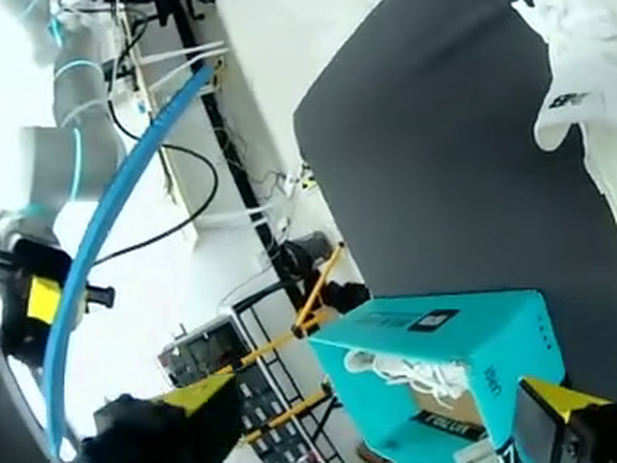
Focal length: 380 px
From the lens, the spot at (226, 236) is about 318 centimetres away.
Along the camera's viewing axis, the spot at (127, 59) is 262 centimetres out.
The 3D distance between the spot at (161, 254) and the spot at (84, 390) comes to 134 centimetres.
